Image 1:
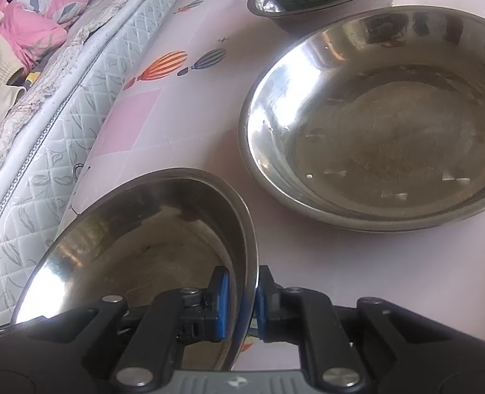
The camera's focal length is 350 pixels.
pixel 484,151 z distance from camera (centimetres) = 15.8
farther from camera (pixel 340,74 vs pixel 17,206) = pixel 17,206
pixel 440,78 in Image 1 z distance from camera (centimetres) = 19.9
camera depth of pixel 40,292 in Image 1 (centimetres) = 18.2
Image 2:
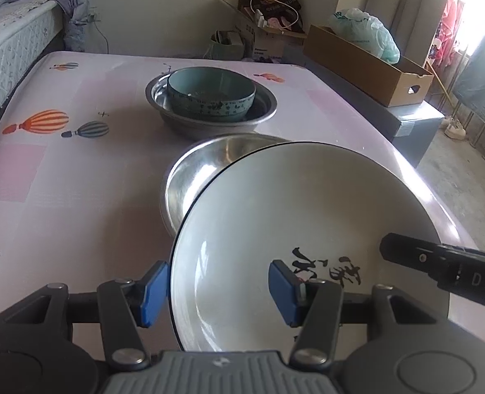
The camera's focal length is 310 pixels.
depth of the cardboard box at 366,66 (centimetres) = 80.9
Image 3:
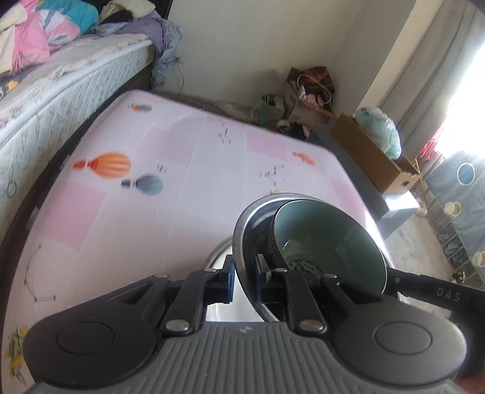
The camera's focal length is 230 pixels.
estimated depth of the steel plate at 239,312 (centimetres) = 22.3
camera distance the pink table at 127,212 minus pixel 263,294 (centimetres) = 16.2
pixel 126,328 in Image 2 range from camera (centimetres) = 6.9
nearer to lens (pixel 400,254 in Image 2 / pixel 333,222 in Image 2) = pixel 400,254 in Image 2
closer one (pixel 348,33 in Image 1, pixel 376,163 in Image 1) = pixel 376,163 in Image 1
